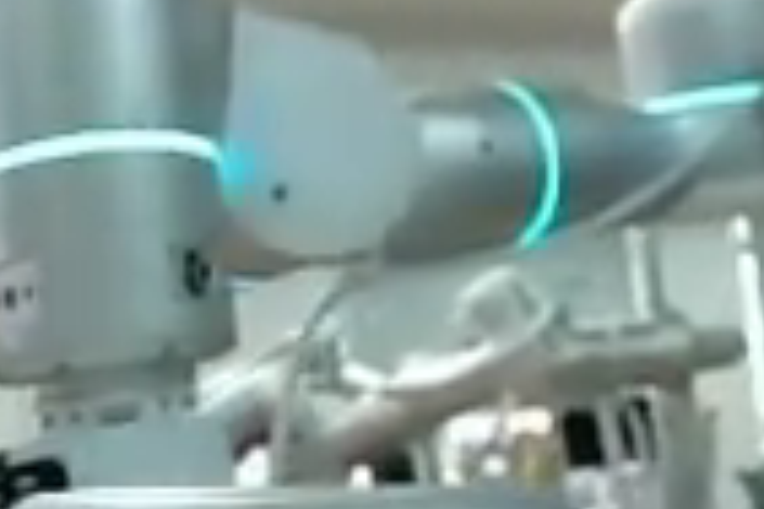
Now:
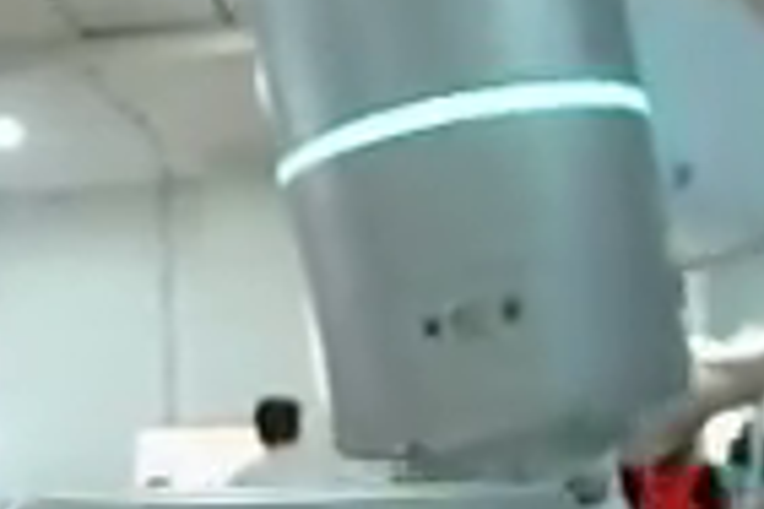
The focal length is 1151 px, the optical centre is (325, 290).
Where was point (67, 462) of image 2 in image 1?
out of view
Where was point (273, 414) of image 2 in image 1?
out of view
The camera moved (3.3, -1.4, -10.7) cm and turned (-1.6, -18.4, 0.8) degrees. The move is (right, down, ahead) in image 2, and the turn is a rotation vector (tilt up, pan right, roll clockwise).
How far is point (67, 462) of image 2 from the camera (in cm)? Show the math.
In image 1: out of view, so can't triangulate
Estimated depth ~ 496.6 cm
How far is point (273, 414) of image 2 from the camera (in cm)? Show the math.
In image 1: out of view, so can't triangulate
Estimated depth ~ 439.6 cm
